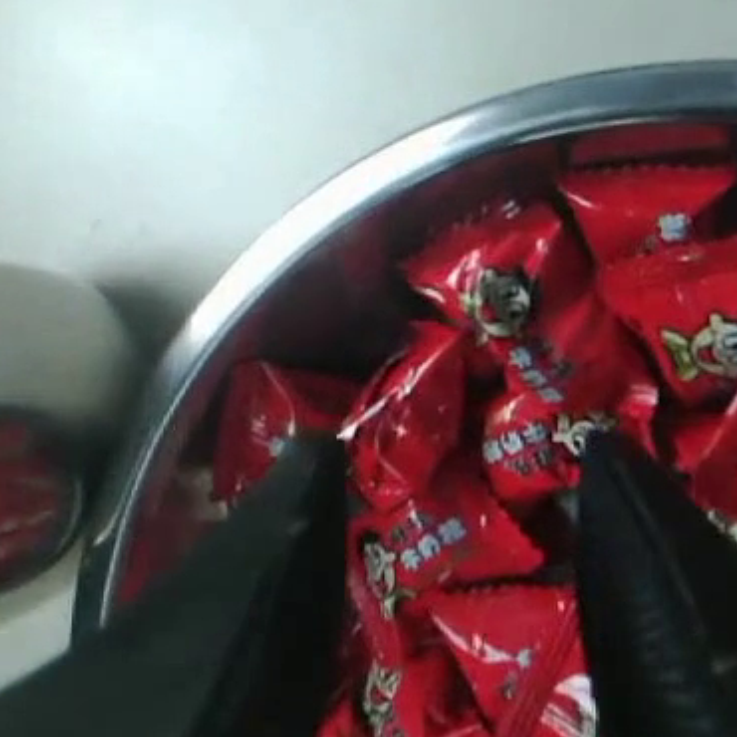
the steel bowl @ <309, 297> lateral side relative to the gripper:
Left.
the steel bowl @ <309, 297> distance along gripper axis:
5.9 centimetres.
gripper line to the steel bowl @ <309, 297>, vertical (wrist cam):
Up by 0.1 centimetres.
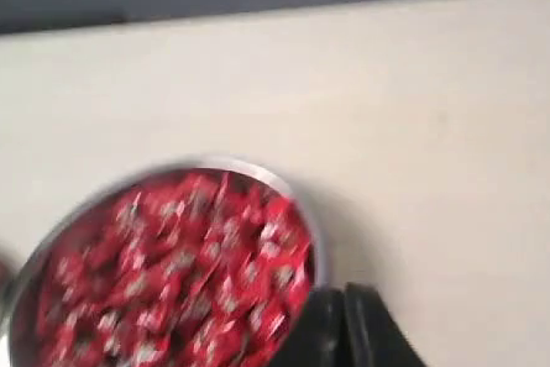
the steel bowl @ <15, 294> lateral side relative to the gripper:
Left.
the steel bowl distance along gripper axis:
28.0 centimetres.
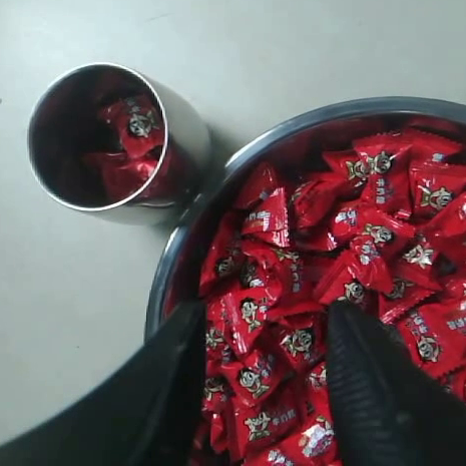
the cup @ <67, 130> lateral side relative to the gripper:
Left.
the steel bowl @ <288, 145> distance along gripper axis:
13.8 centimetres.
